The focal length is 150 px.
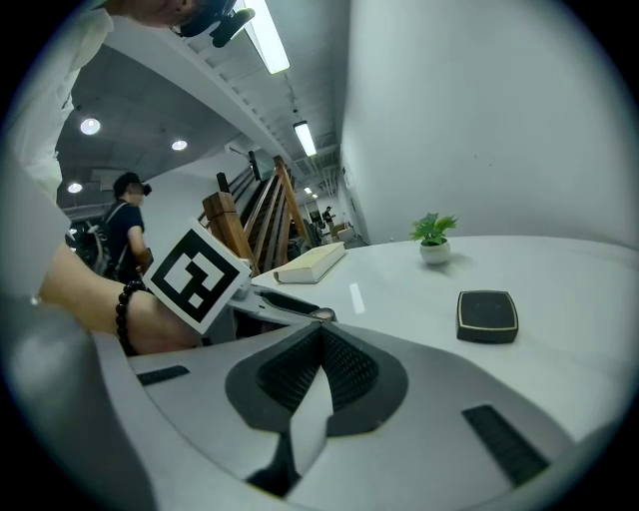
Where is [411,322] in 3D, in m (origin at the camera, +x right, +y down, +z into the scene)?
(0.117, 0.096, 0.168)

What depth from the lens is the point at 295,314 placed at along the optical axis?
0.150m

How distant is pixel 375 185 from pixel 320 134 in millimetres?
2207

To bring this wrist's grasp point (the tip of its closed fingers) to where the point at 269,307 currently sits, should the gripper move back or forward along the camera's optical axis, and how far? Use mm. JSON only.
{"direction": "forward", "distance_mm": 33}

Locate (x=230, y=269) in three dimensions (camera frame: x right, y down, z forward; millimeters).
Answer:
(-69, 15, 101)

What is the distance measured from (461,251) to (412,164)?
0.759 metres

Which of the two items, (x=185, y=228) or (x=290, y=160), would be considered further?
(x=290, y=160)

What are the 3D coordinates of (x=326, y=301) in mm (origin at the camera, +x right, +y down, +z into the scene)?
(9, 105, 290)

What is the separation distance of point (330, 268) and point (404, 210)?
39.60 inches

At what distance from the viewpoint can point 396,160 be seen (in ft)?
3.098

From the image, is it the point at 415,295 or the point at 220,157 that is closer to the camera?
the point at 415,295

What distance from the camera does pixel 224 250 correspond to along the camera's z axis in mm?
99

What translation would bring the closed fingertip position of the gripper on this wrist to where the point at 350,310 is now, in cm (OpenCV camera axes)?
(5.5, 5.0, 13.2)

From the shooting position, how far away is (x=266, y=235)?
1692mm

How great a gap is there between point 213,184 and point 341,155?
2941mm

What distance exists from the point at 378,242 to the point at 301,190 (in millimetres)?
2963

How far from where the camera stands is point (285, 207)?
2.699 m

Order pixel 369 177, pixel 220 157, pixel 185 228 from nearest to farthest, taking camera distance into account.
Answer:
1. pixel 185 228
2. pixel 369 177
3. pixel 220 157

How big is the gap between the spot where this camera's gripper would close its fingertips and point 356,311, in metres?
0.148

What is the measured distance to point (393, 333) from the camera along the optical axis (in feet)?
0.536

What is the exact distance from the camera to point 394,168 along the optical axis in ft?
3.358

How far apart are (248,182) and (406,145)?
4553 mm

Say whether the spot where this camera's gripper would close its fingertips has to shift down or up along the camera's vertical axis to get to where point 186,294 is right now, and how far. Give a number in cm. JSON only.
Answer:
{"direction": "up", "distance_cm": 2.0}

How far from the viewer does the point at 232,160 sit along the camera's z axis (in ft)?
11.775

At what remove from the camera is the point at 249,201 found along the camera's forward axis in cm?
387.2

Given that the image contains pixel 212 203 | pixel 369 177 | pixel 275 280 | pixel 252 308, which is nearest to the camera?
pixel 252 308

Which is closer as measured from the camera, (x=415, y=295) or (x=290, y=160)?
(x=415, y=295)
